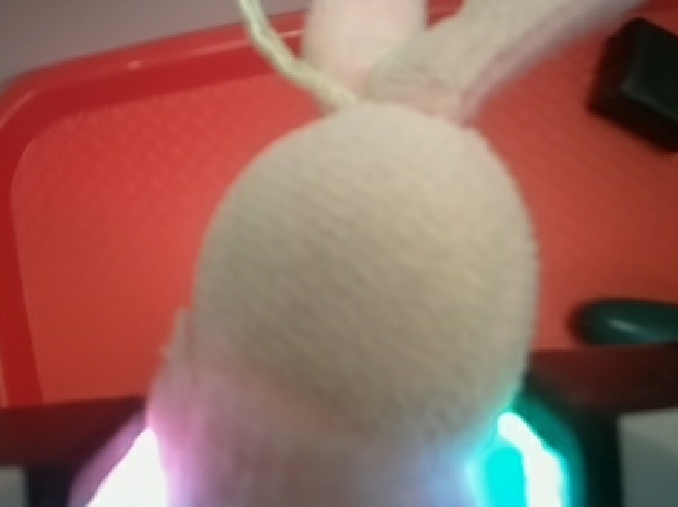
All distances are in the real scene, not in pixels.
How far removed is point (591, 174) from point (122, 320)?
0.707 ft

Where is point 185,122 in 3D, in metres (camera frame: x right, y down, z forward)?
(-0.067, -0.058, 0.219)

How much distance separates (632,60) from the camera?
212mm

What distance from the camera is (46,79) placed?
208 millimetres

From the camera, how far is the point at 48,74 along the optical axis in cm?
20.8

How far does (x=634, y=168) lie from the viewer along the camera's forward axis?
0.752ft

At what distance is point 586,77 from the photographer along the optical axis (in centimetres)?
23.1

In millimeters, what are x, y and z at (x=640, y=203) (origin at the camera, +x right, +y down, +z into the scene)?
(137, -23, 228)

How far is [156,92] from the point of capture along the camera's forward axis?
0.217 metres

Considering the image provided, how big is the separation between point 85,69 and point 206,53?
0.173 ft

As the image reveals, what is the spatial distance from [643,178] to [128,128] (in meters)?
0.232

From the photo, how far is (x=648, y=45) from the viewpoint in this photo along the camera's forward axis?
0.699 feet

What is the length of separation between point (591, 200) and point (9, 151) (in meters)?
0.257

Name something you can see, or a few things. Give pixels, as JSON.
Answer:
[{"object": "pink bunny", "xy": [368, 291]}]

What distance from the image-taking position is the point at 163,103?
219mm
